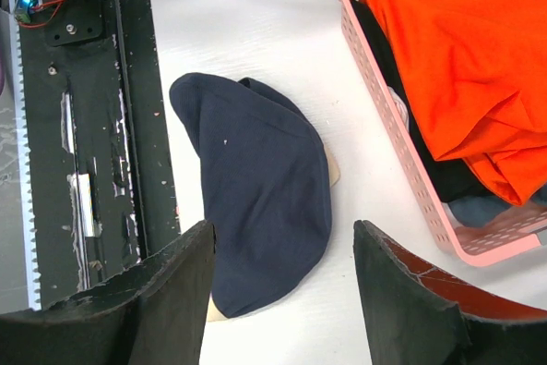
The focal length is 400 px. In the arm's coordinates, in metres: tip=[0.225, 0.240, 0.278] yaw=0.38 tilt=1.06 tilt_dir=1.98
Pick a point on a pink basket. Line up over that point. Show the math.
Pink basket: at (527, 227)
Going straight down, the gripper lands at: (298, 242)
Error right in the image ≈ 0.202 m
Error up in the image ≈ 0.012 m
Image right, in the arm's axes = (cos(yaw), sin(yaw)) = (cos(0.38), sin(0.38)) = (0.929, 0.371)
Image up, in the arm's axes = (-sin(yaw), cos(yaw)) = (-0.371, 0.929)
Move = error right × image right + error up × image up = 0.202 × (0.929, 0.371) + 0.012 × (-0.371, 0.929) = (0.183, 0.086) m
New position = tip + move = (0.225, 0.240) + (0.183, 0.086) = (0.408, 0.326) m
Distance to move = √(0.183² + 0.086²) = 0.202 m
Lined up before moving (within 0.02 m)? 0.202 ≥ 0.02, so no
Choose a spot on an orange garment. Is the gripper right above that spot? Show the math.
Orange garment: at (538, 66)
Going straight down, the gripper lands at: (298, 242)
Error right in the image ≈ 0.197 m
Error up in the image ≈ 0.139 m
Image right, in the arm's axes = (cos(yaw), sin(yaw)) = (cos(0.38), sin(0.38)) = (0.929, 0.371)
Image up, in the arm's axes = (-sin(yaw), cos(yaw)) = (-0.371, 0.929)
Move = error right × image right + error up × image up = 0.197 × (0.929, 0.371) + 0.139 × (-0.371, 0.929) = (0.131, 0.202) m
New position = tip + move = (0.225, 0.240) + (0.131, 0.202) = (0.356, 0.442) m
Distance to move = √(0.131² + 0.202²) = 0.241 m
Lined up (within 0.02 m)? 0.241 ≥ 0.02, so no
